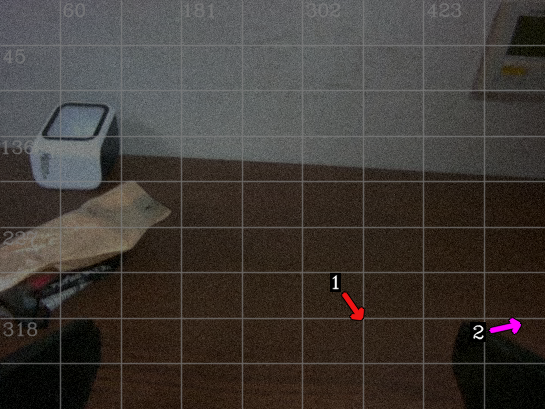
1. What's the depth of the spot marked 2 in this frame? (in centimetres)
approximately 34 cm
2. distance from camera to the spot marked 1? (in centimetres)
approximately 34 cm
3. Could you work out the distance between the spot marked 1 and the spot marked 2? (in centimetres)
approximately 15 cm
